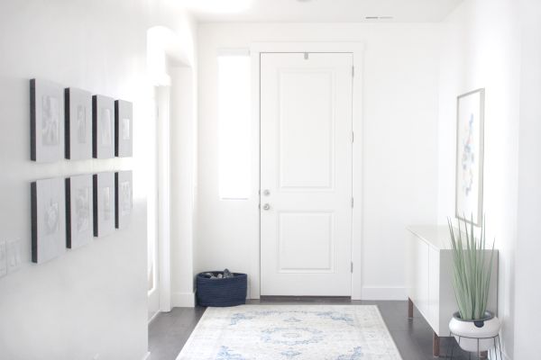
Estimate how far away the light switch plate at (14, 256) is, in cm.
187.9
